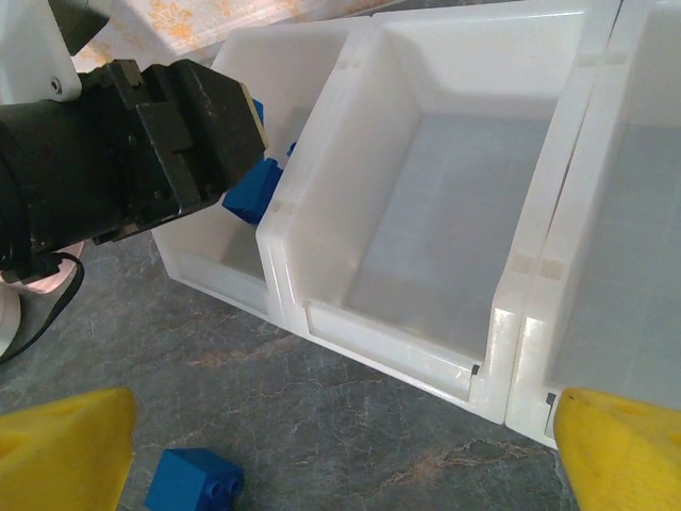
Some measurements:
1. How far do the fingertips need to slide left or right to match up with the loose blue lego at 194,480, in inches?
Something like 3.4 in left.
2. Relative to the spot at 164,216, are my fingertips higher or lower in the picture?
The fingertips are lower in the picture.
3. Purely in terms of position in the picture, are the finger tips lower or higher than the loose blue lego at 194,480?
In the picture, the finger tips appear higher than the loose blue lego at 194,480.
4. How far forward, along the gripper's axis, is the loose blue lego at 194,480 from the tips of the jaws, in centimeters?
About 8.4 cm along the axis.
